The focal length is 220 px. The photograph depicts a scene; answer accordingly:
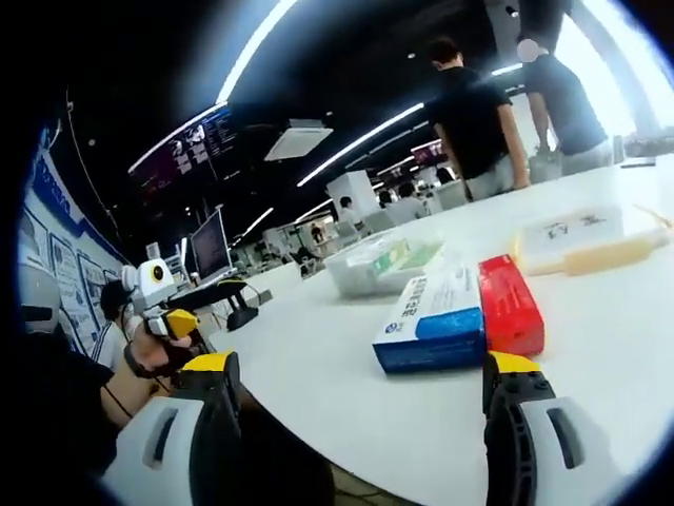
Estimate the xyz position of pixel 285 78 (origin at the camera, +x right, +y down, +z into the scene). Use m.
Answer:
(-0.834, -2.092, 1.915)

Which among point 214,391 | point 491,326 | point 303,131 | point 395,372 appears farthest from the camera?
point 303,131

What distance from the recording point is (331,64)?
1943 mm

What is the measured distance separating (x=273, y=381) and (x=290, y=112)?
3.376m

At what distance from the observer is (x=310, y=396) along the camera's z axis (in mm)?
161

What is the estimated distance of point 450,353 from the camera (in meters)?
0.127

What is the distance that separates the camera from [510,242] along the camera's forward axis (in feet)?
0.978

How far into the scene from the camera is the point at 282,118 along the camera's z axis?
105.62 inches

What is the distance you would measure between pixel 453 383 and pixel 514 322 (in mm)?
57

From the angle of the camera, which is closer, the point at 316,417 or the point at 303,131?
the point at 316,417

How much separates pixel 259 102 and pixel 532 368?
315.2 centimetres

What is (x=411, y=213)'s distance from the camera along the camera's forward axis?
102.70 inches

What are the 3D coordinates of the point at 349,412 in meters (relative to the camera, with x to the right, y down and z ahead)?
(-0.005, 0.112, 0.130)

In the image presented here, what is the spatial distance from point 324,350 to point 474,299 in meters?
0.168

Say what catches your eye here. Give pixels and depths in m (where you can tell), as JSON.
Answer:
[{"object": "case", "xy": [591, 238]}, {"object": "tray", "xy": [380, 264], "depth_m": 0.336}, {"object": "white table", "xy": [348, 390], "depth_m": 0.156}]

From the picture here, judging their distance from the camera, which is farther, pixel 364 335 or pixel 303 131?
pixel 303 131

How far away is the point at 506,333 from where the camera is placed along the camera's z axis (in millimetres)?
106

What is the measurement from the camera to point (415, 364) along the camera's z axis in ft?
0.462
